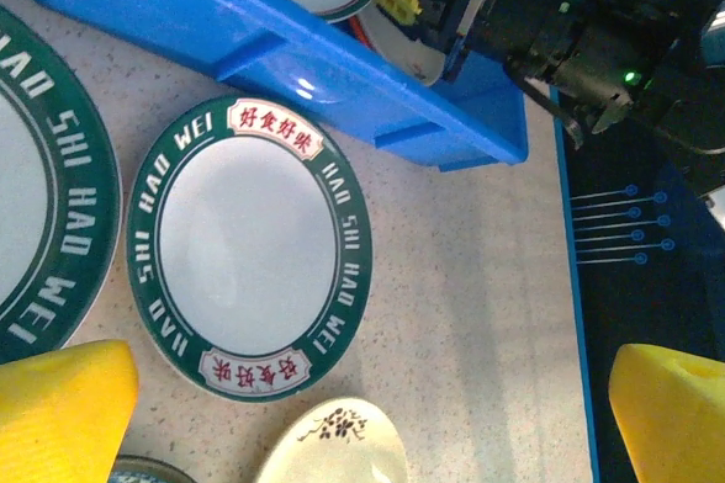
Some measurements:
Question: Question for the scene: gripper goes 10 centimetres ahead in its facing direction — is the cream plate at (344,442) still beyond it? True or false?
Answer: True

Question: How much up-down offset separates the cream plate at (344,442) from the TCP's approach line in the tool frame (cm)?
Answer: down by 23

Question: Which way is the cream plate at (344,442) from the fingertips, left or right, and how far (cm)?
Answer: left by 2

